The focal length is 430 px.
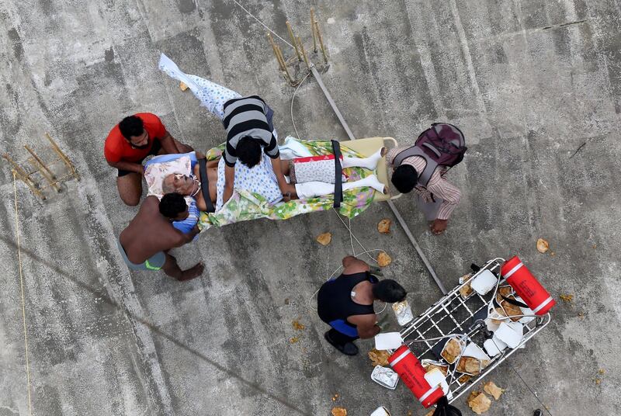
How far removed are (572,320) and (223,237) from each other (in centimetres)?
375

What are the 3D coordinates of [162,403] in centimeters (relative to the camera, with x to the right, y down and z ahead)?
(-156, 206, 449)

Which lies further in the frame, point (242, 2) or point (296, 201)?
point (242, 2)

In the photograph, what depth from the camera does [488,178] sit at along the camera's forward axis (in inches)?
182

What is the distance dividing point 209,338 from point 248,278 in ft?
2.46

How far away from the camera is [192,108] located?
482cm

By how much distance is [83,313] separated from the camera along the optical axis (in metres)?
4.60

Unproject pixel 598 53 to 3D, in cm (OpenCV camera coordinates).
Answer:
(317, -170, 471)

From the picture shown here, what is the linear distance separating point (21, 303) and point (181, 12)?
145 inches

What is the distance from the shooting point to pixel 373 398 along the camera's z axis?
4.40 metres

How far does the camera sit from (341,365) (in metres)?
4.45

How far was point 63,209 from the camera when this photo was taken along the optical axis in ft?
15.5

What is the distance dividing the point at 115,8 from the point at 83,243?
2690 millimetres

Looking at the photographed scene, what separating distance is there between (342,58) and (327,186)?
67.8 inches

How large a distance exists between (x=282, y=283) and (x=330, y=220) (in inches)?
33.7

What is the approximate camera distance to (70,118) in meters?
4.82

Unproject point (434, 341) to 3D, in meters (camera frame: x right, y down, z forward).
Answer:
(1.25, 1.35, 4.32)

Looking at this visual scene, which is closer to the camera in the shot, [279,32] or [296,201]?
[296,201]

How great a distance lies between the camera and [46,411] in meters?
4.49

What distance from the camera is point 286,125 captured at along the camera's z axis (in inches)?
189
